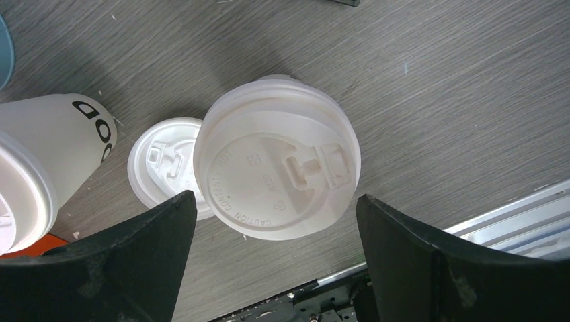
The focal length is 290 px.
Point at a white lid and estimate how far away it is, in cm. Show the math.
Location: (277, 154)
Endpoints: (197, 179), (356, 139)
Apparent size = sqrt((356 - 197)^2 + (179 - 139)^2) = 164 px
Actual size ≈ 8.2 cm
Depth = focal length * actual size / apparent size = 290 * 8.2 / 164 = 14.5 cm
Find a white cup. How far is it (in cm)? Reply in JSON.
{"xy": [58, 129], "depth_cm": 18.8}
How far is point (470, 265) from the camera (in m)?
0.061
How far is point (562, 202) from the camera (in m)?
0.296
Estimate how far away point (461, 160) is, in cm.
27.5
